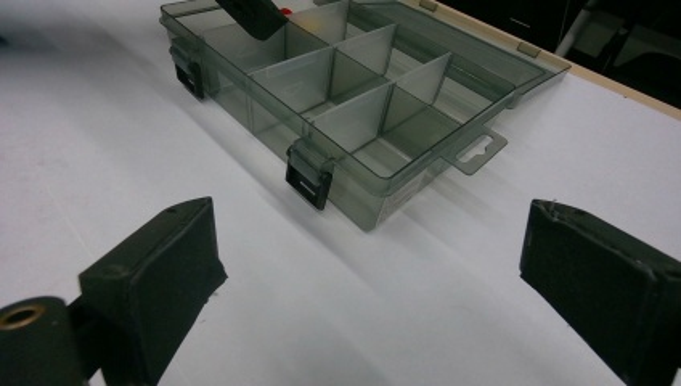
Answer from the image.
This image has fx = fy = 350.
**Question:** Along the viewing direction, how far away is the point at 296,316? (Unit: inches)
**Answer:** approx. 5.8 inches

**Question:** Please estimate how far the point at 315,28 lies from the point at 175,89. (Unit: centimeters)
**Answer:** approx. 11.1 centimeters

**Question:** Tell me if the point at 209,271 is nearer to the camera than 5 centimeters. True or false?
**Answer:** false

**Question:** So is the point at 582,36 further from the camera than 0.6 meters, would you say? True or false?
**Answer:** true

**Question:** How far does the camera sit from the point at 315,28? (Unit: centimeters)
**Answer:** approx. 26.3 centimeters

